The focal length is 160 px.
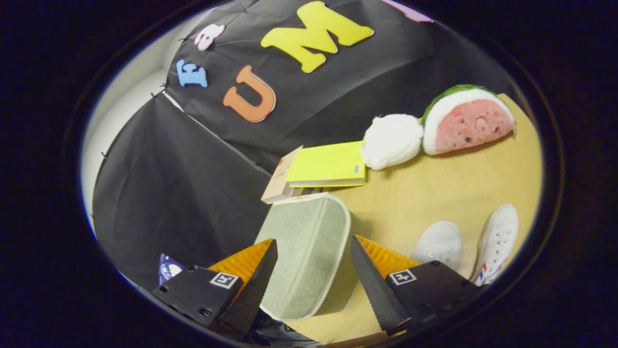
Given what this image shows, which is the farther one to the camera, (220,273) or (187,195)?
(187,195)

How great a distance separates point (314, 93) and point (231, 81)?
41.6 centimetres

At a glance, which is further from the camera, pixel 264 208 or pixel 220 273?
pixel 264 208

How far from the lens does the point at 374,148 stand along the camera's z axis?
0.347 metres

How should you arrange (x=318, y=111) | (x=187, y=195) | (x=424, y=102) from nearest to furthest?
(x=424, y=102) < (x=318, y=111) < (x=187, y=195)

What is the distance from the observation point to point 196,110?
65.9cm

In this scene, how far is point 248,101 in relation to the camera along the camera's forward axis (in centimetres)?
59.0

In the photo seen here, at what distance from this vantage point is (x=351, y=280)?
0.690ft

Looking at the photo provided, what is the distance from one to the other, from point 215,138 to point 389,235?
1.042 m

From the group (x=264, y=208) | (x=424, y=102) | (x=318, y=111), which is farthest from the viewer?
(x=264, y=208)

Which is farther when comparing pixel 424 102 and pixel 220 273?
pixel 424 102

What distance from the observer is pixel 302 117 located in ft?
1.945

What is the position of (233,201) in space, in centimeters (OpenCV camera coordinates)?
(-48.6, 16.3, 85.4)

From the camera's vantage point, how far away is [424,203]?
255 mm

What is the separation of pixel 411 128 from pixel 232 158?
943 mm

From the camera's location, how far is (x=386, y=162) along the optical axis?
1.095 feet

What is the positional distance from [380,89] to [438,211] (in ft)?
1.422

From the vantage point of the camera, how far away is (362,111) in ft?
1.600

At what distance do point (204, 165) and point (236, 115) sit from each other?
39.2 centimetres

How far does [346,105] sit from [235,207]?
2.814ft

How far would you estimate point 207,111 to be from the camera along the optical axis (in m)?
0.666

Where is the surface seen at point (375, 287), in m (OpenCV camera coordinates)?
(0.038, 0.078, 0.066)

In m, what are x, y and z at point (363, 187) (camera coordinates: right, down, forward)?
(0.135, 0.029, 0.404)
